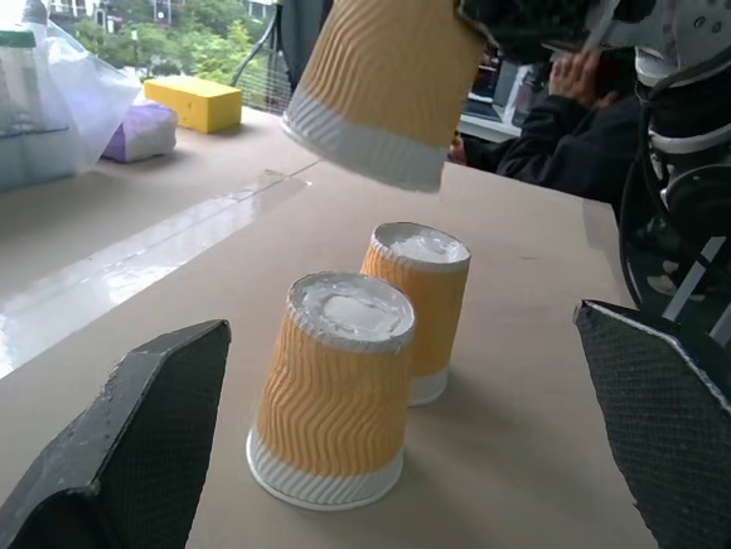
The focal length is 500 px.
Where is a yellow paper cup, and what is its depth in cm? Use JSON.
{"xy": [325, 438], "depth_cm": 20.1}
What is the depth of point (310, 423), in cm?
19.9
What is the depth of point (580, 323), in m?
0.105
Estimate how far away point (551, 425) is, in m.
0.285
